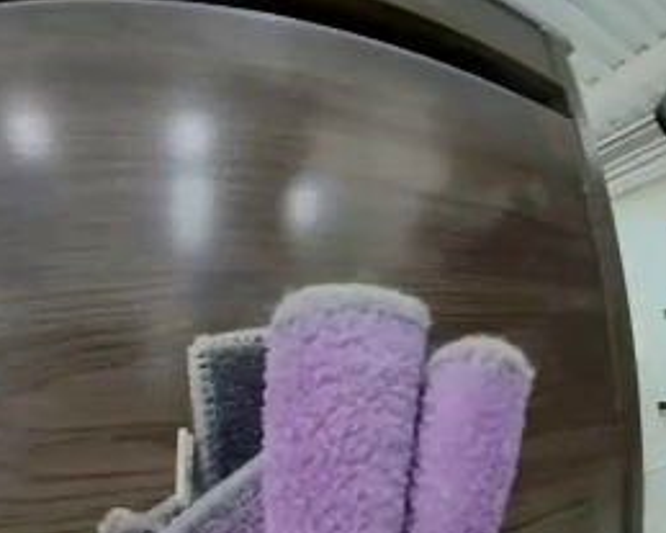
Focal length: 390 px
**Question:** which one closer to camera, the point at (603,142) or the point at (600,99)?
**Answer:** The point at (600,99).

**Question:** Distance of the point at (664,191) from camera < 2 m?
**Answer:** No.

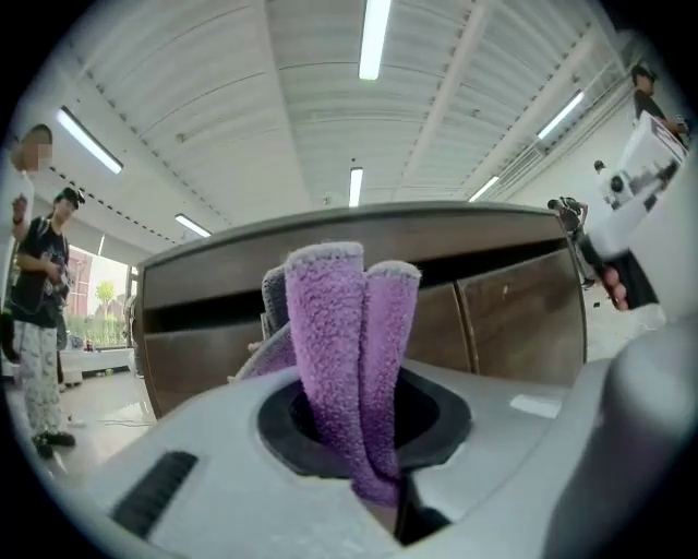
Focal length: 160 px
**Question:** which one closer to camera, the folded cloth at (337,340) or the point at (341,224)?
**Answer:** The folded cloth at (337,340).

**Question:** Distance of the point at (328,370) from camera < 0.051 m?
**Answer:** No.

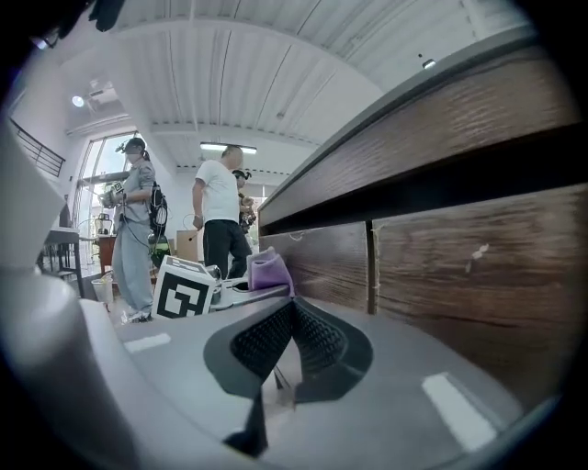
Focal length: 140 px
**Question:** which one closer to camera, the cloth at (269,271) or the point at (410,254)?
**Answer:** The point at (410,254).

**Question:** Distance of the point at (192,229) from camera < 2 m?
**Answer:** No.

